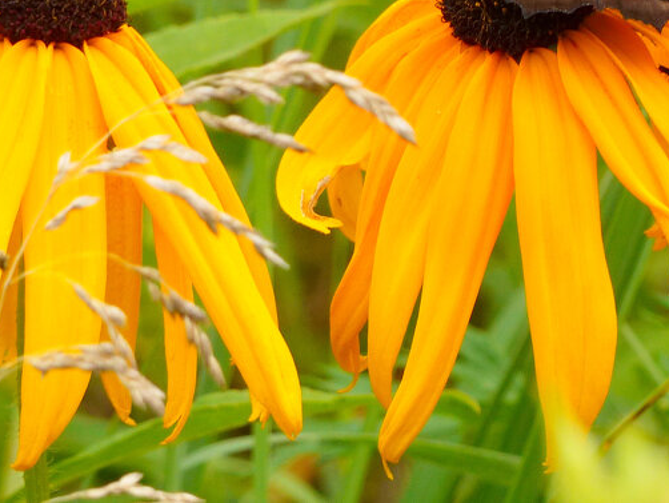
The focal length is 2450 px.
<question>Checking: how far is the drooping petal at column 60, row 255 from my camera right now, in mm?</question>
<answer>About 307 mm</answer>
<question>Looking at the drooping petal at column 60, row 255, how wide is it, in mm?</question>
<answer>About 10 mm</answer>
<question>The drooping petal at column 60, row 255 — real length, in mm?</question>
<answer>About 53 mm</answer>
